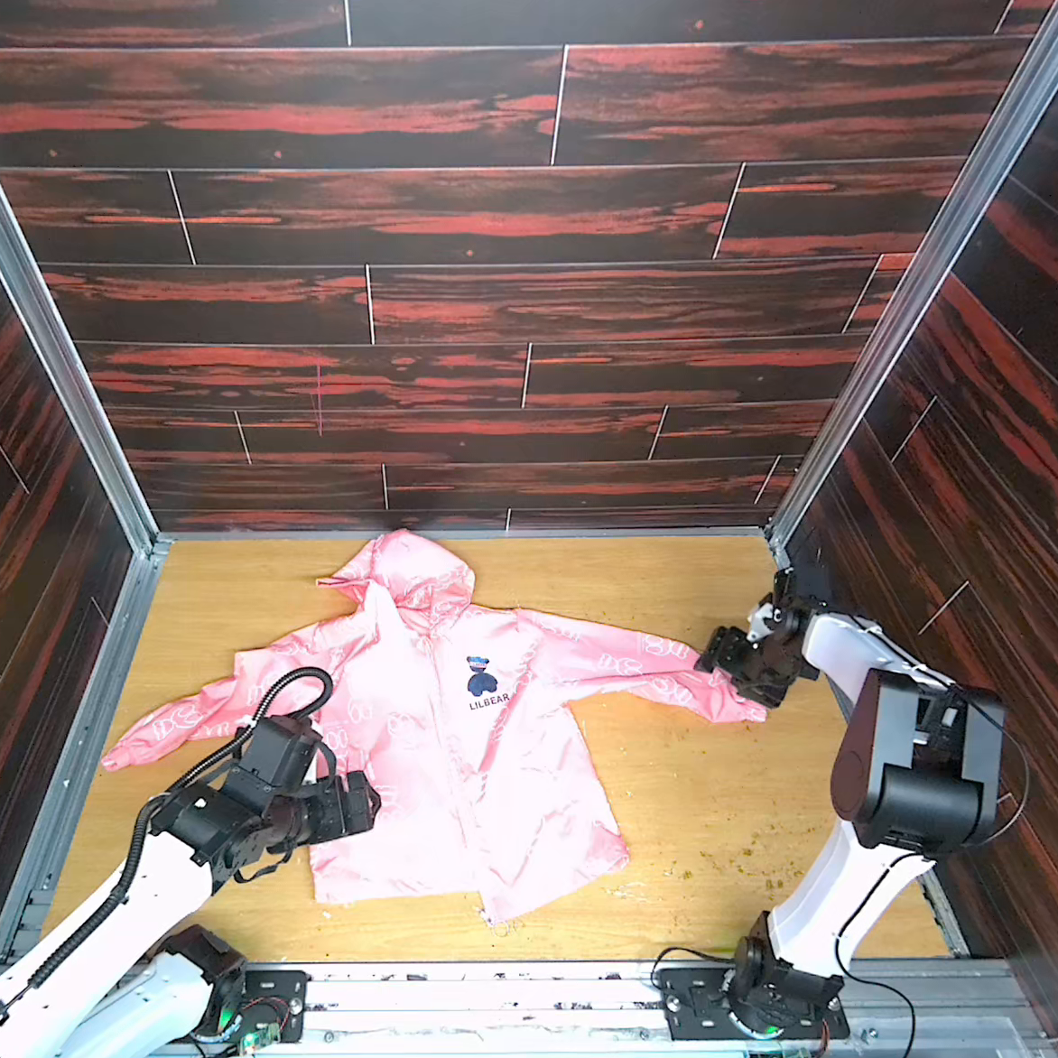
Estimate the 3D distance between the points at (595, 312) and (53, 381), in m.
0.79
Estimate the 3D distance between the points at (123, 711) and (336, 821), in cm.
46.9
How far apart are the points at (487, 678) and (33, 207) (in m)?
0.86
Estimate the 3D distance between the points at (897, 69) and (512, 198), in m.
0.42
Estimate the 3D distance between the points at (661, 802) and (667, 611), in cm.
33.5
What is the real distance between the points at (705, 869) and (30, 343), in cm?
116.0
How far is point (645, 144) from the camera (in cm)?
75.3
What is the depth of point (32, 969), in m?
0.45
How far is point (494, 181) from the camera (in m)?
0.79
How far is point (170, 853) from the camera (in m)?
0.53
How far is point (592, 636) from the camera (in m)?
1.06
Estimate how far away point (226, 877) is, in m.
0.56
